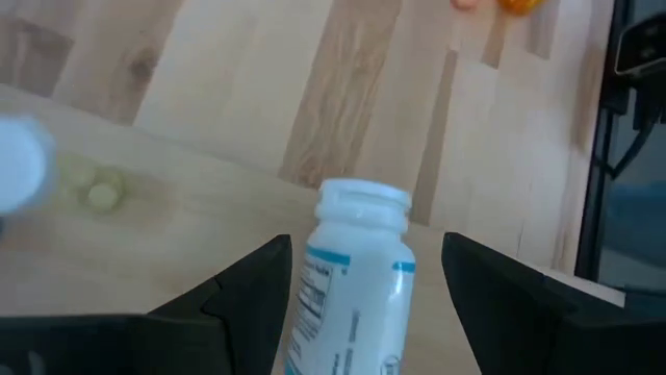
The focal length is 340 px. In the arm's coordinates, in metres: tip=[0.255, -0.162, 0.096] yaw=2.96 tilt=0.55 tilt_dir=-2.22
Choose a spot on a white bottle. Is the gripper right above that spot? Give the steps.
White bottle: pixel (357, 274)
Spot straight below the gripper: (357, 248)
Error right in the picture ≈ 0.000 m
Error up in the picture ≈ -0.009 m
Picture right, in the arm's axes = (cos(yaw), sin(yaw)) = (cos(2.96), sin(2.96)) = (-0.984, 0.181)
Picture up, in the arm's axes = (-sin(yaw), cos(yaw)) = (-0.181, -0.984)
Move = error right × picture right + error up × picture up = 0.000 × (-0.984, 0.181) + (-0.009) × (-0.181, -0.984) = (0.002, 0.009) m
New position = tip + move = (0.255, -0.162) + (0.002, 0.009) = (0.257, -0.153) m
Distance to move = √(0.002² + 0.009²) = 0.009 m
Lined up (within 0.02 m)? 0.009 < 0.02, so yes
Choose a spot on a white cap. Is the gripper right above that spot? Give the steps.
White cap: pixel (26, 140)
Spot straight below the gripper: (357, 248)
Error right in the picture ≈ -0.096 m
Error up in the picture ≈ 0.029 m
Picture right, in the arm's axes = (cos(yaw), sin(yaw)) = (cos(2.96), sin(2.96)) = (-0.984, 0.181)
Picture up, in the arm's axes = (-sin(yaw), cos(yaw)) = (-0.181, -0.984)
Move = error right × picture right + error up × picture up = -0.096 × (-0.984, 0.181) + 0.029 × (-0.181, -0.984) = (0.089, -0.046) m
New position = tip + move = (0.255, -0.162) + (0.089, -0.046) = (0.344, -0.208) m
Distance to move = √(0.089² + (-0.046)²) = 0.100 m
Lined up (within 0.02 m)? 0.100 ≥ 0.02, so no
